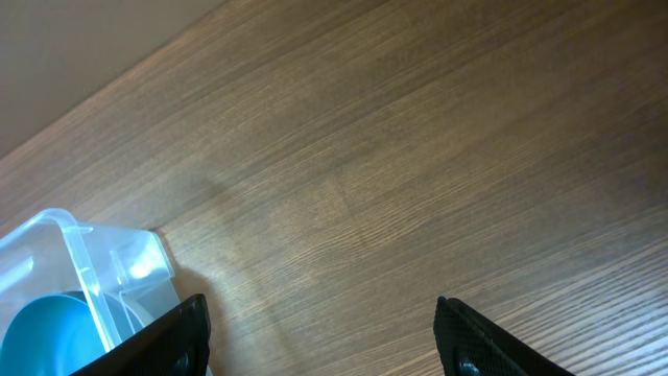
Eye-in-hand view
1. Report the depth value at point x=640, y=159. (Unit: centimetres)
34.0 centimetres.
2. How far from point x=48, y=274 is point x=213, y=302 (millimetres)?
193 millimetres.
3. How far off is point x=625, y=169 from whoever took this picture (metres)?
0.341 metres.
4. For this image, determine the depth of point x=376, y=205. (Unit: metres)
0.389 metres.
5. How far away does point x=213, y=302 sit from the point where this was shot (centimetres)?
41.5 centimetres.
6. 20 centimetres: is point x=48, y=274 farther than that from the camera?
Yep.
